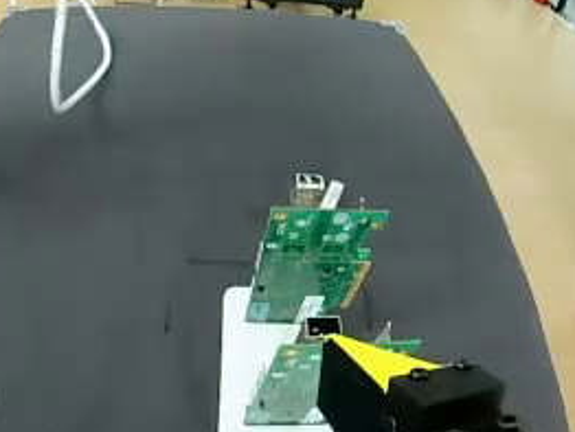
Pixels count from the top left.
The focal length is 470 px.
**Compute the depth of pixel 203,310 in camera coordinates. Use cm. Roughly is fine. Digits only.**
35

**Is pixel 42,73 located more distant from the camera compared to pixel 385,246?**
Yes.

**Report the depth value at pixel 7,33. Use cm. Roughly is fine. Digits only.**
58

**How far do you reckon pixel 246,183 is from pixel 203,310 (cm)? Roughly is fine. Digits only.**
15

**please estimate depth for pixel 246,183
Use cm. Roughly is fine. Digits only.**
45

